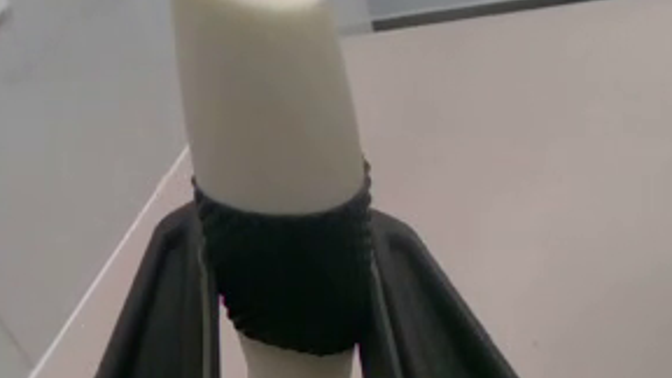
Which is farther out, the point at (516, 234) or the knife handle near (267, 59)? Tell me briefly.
It would be the point at (516, 234).
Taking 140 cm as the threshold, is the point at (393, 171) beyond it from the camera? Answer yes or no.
No
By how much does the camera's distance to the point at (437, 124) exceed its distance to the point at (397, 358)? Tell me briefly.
77.8 cm more distance.
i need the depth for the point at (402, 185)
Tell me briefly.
It's about 78.5 cm away.
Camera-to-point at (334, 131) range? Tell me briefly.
9.2 cm, roughly.
